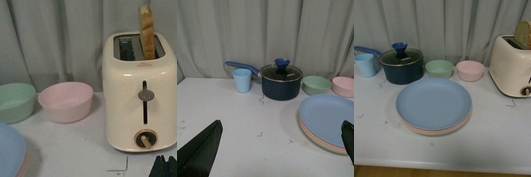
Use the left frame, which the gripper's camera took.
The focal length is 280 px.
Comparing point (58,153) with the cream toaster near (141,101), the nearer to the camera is the cream toaster near (141,101).
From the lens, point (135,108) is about 428 mm away.
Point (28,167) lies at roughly 488 mm from the camera.
